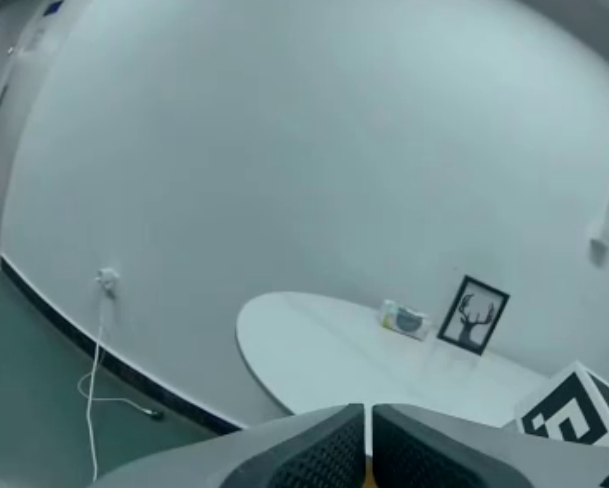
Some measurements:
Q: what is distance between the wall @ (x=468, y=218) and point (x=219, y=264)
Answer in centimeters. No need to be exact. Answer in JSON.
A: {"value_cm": 86}
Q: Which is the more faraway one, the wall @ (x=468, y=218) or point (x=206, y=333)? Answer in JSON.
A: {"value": "point (x=206, y=333)"}
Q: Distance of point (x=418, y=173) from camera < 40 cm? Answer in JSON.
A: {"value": false}
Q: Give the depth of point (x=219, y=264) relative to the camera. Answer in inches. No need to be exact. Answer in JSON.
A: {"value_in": 36}
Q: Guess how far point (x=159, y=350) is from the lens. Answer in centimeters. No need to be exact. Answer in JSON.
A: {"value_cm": 98}
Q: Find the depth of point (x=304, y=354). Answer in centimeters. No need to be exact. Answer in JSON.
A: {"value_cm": 34}
